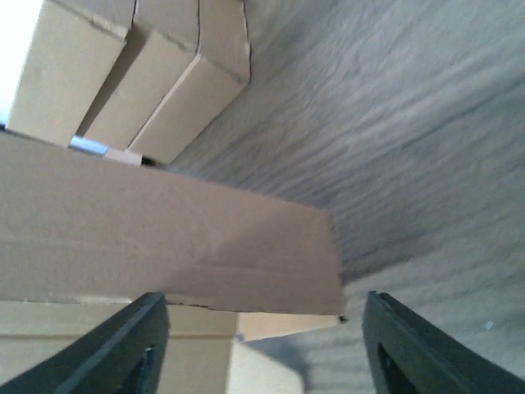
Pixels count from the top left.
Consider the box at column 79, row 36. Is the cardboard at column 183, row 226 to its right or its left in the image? Right
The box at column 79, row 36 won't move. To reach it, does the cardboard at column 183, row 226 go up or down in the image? Up
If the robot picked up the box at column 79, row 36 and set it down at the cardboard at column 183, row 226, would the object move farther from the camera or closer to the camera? Closer
